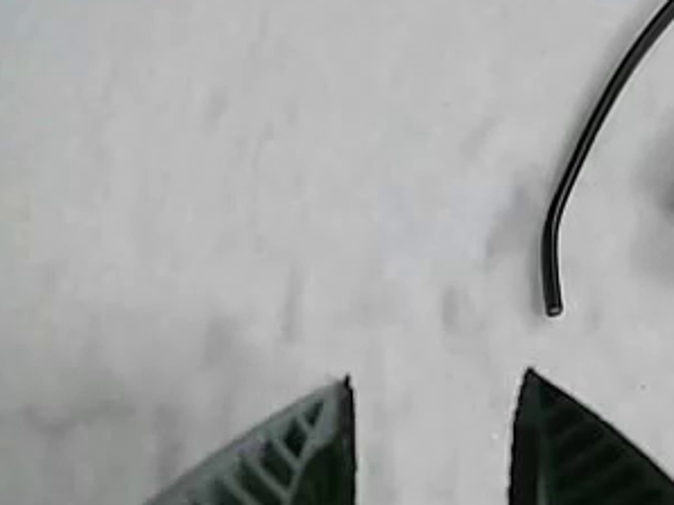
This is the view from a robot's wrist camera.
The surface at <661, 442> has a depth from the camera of 20.7 cm.
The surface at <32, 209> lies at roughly 25.1 cm from the camera.
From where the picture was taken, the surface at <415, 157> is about 24.2 cm away.
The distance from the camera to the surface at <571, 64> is 24.6 cm.
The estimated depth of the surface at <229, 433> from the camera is 22.1 cm.
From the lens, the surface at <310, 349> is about 22.6 cm away.
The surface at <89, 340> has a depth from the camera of 23.4 cm.
